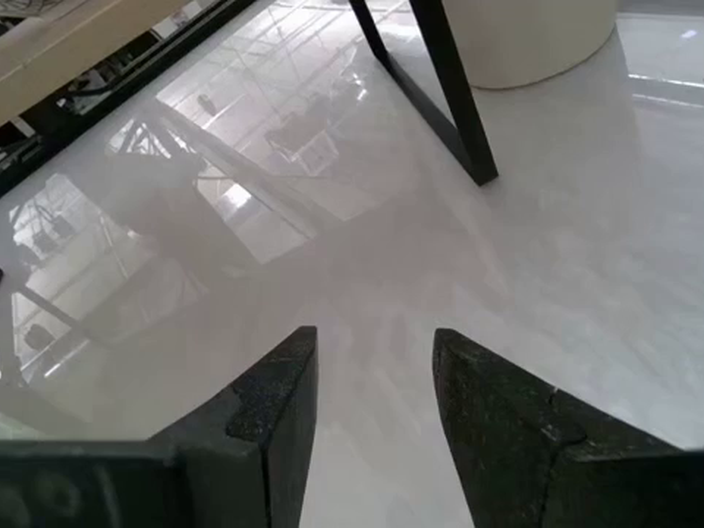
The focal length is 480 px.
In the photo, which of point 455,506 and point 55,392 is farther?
point 55,392

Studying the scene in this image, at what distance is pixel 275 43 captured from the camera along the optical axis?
54.4 centimetres

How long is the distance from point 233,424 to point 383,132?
29.3 centimetres

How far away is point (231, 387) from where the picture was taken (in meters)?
0.074

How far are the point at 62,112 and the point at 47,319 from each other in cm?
43.0

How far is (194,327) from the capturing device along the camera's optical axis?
284mm

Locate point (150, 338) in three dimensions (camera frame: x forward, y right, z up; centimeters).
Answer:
(29.5, -12.9, -4.7)

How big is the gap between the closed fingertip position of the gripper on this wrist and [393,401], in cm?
9.8

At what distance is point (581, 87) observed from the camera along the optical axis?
0.274 m

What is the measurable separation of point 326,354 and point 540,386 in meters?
0.163

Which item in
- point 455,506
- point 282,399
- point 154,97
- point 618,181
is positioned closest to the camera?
point 282,399

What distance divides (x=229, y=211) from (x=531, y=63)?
8.79 inches

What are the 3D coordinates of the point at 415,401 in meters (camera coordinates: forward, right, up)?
(0.195, 0.026, -0.056)

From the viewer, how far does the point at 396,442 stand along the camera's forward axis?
18.7cm

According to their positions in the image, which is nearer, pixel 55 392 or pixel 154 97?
pixel 55 392

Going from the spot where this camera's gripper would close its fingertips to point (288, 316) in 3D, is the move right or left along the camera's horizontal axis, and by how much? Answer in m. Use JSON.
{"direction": "left", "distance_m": 0.041}

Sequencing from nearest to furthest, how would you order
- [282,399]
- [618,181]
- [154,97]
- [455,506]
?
[282,399], [455,506], [618,181], [154,97]

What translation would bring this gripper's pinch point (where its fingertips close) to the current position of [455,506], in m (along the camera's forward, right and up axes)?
(0.055, 0.029, -0.065)

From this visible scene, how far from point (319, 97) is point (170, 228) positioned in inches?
6.59

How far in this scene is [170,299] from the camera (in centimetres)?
31.2

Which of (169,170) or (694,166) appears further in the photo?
(169,170)

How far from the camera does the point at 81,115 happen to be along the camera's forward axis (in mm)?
657

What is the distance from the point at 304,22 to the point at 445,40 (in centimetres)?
40.8

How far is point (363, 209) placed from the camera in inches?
11.28

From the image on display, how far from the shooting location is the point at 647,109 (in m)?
0.243

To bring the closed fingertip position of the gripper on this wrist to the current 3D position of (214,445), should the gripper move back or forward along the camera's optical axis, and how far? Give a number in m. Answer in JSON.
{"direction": "back", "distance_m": 0.053}

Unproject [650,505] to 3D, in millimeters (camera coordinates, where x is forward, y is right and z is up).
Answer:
(43, 27, -22)
